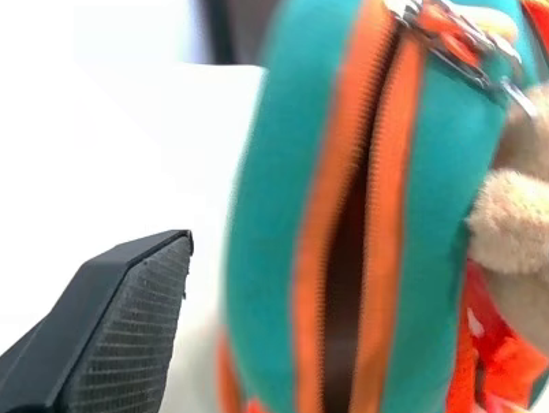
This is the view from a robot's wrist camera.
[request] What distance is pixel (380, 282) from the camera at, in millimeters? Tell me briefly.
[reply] Approximately 121 millimetres.
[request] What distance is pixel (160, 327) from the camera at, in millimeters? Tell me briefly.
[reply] Approximately 89 millimetres.
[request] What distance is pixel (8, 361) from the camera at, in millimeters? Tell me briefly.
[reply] Approximately 67 millimetres.
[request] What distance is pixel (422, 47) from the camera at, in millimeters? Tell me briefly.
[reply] Approximately 113 millimetres.
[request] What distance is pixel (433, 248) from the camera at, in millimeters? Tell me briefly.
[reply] Approximately 117 millimetres.
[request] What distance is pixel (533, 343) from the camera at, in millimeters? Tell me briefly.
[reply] Approximately 134 millimetres.
